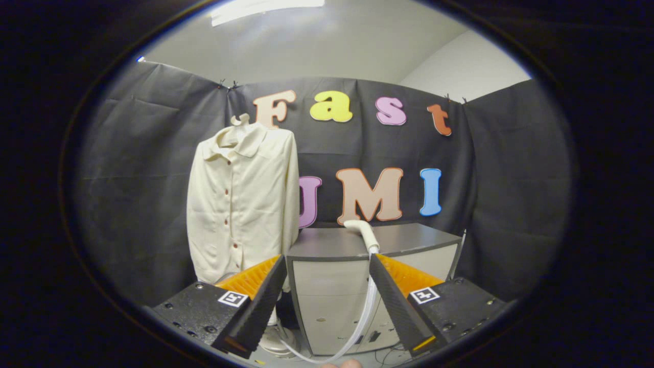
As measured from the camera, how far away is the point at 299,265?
380mm

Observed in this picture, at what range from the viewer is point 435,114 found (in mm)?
842

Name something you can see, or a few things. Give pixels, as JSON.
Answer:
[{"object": "hanger", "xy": [239, 120]}]

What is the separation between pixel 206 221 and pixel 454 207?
1221 millimetres

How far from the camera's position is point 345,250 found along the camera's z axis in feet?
1.402

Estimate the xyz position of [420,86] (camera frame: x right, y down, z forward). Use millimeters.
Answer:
(883, -1187, 1170)

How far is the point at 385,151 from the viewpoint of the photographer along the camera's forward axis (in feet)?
2.676

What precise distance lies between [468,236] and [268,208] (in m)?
1.211

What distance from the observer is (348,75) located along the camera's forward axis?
4.101ft

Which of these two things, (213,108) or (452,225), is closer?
(213,108)

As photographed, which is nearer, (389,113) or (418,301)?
(418,301)

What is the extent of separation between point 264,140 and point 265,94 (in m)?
0.624

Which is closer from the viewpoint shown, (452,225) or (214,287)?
(214,287)

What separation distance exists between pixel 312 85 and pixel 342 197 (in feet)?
2.548

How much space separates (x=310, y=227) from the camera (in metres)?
0.795

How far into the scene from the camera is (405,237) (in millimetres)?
492

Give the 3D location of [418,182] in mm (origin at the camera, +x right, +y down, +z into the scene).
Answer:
(475, -50, 824)

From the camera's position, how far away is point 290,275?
0.379m
